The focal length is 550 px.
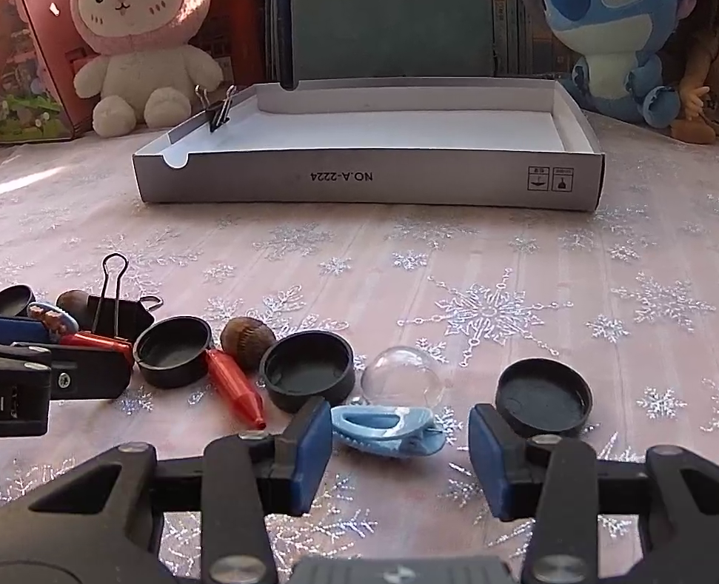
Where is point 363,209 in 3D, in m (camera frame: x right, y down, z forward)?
(0.002, -0.049, 0.322)

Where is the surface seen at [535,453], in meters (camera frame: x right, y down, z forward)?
(0.031, 0.029, 0.093)

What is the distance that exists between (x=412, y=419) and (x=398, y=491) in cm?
2.3

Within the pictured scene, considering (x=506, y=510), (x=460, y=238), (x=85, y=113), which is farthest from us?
(x=85, y=113)

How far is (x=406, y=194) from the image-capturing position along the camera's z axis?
317 mm

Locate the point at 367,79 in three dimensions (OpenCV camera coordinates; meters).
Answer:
(0.006, -0.204, 0.504)

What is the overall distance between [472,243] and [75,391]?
0.20m

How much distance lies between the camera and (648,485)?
7.7 cm

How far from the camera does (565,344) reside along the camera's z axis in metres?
0.21

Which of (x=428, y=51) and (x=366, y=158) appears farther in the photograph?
(x=428, y=51)

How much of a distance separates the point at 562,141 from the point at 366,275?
0.24 meters

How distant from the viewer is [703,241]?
0.27 m

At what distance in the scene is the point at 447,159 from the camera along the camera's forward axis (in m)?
0.30

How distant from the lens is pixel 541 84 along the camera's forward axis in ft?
1.53

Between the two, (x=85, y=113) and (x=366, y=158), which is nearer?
(x=366, y=158)

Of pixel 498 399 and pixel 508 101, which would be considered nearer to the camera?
pixel 498 399

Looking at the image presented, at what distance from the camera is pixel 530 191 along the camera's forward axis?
300 mm

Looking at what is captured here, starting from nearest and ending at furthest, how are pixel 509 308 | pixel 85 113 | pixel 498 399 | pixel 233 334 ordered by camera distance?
pixel 498 399 < pixel 233 334 < pixel 509 308 < pixel 85 113

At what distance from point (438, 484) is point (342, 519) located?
31mm

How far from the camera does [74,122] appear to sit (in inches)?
22.35

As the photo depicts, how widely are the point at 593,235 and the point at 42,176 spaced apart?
463 mm

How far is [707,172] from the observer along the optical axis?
35.0 cm

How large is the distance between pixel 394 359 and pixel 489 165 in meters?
0.15
